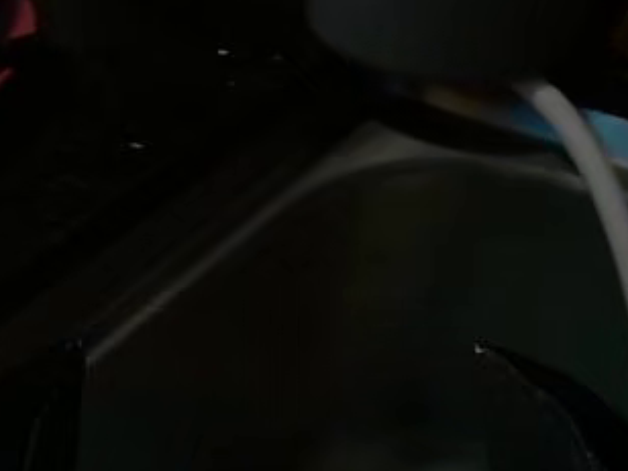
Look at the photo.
Point [196, 225] is it farther from camera than point [368, 431]? -> no
I want to know how far point [147, 368] is from the camera. Round it. -> ~0.27 m
Let me know the depth of point [312, 461]. Round it. -> ~0.39 m
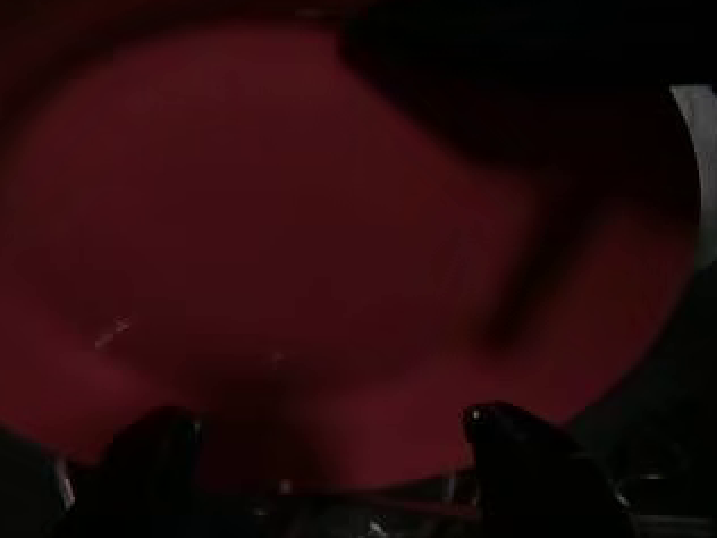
Point [411, 407] is it farther from camera than point [55, 5]? -> yes
I want to know how far point [232, 275] is from the camera. Round it. -> ~0.23 m
Let me know the depth of point [187, 377]. Round it. -> ~0.25 m
